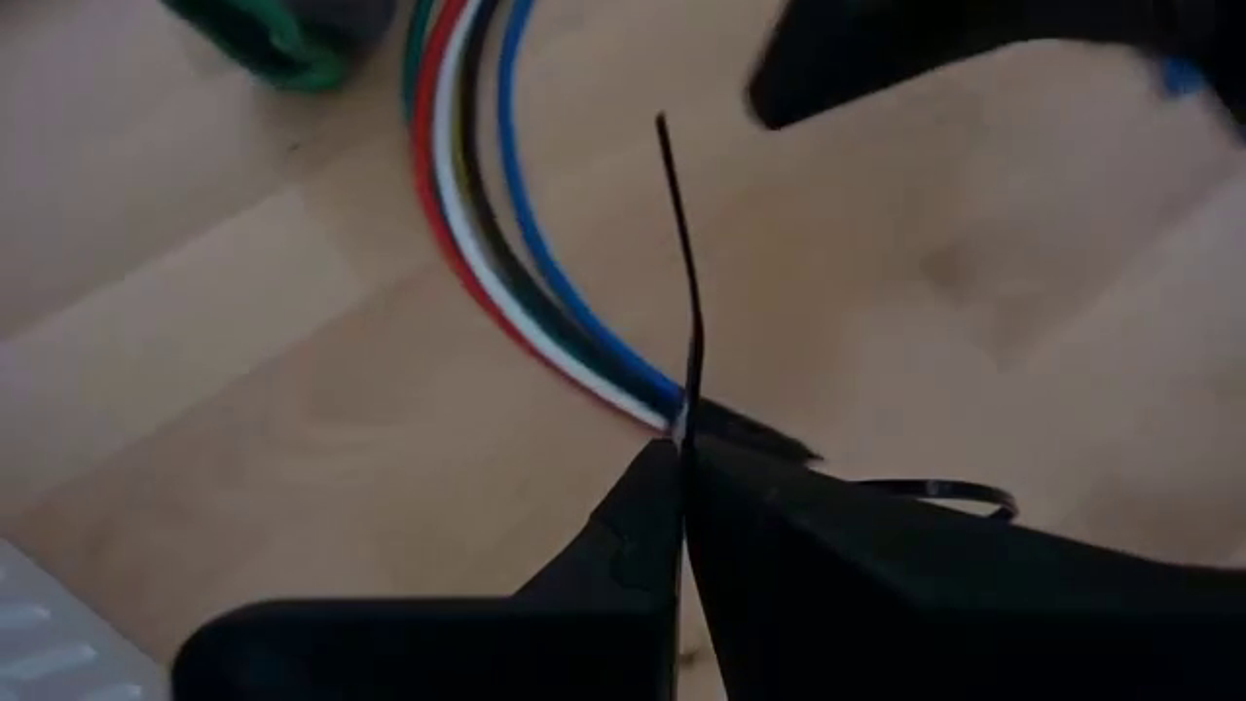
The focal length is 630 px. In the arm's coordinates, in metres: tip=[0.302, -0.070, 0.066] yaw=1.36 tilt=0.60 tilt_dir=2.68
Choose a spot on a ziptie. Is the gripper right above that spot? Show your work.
Ziptie: pixel (690, 275)
Where the gripper would land: (619, 480)
Error right in the image ≈ 0.022 m
Error up in the image ≈ 0.062 m
Image right, in the arm's axes = (cos(yaw), sin(yaw)) = (cos(1.36), sin(1.36)) = (0.209, 0.978)
Image up, in the arm's axes = (-sin(yaw), cos(yaw)) = (-0.978, 0.209)
Move = error right × image right + error up × image up = 0.022 × (0.209, 0.978) + 0.062 × (-0.978, 0.209) = (-0.056, 0.034) m
New position = tip + move = (0.302, -0.070) + (-0.056, 0.034) = (0.246, -0.036) m
Length of the move = √((-0.056)² + 0.034²) = 0.066 m
Lined up (within 0.02 m)? 0.066 ≥ 0.02, so no
